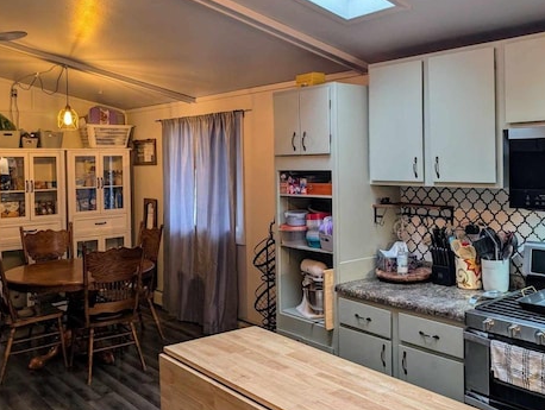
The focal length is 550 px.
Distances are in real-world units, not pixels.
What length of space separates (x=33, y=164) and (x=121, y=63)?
1951 millimetres

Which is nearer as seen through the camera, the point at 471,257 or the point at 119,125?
the point at 471,257

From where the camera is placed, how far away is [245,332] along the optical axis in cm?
245

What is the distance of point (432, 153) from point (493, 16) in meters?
0.78

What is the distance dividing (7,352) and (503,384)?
3.53 metres

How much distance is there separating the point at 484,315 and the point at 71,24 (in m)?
3.32

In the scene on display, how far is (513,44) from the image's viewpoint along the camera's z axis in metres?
2.56

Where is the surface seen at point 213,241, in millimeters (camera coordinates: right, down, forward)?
(-536, 336, 5098)

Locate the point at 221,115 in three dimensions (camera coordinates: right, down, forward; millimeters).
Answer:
(-459, -818, 5005)

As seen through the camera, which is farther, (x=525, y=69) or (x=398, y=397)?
(x=525, y=69)

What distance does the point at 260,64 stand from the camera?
4.04 meters

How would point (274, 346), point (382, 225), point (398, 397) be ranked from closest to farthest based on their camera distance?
point (398, 397)
point (274, 346)
point (382, 225)

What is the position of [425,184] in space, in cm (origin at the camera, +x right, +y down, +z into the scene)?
(86, -11, 303)

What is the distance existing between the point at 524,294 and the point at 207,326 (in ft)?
10.4

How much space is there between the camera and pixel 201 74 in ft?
14.9

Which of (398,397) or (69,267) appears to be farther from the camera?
(69,267)

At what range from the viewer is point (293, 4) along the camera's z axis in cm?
289

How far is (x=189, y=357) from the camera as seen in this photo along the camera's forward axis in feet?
7.01

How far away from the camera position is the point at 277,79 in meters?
4.32

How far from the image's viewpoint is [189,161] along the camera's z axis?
544 centimetres

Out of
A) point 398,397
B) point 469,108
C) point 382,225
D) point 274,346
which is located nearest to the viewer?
point 398,397

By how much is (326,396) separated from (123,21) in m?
2.90

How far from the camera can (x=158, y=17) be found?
136 inches
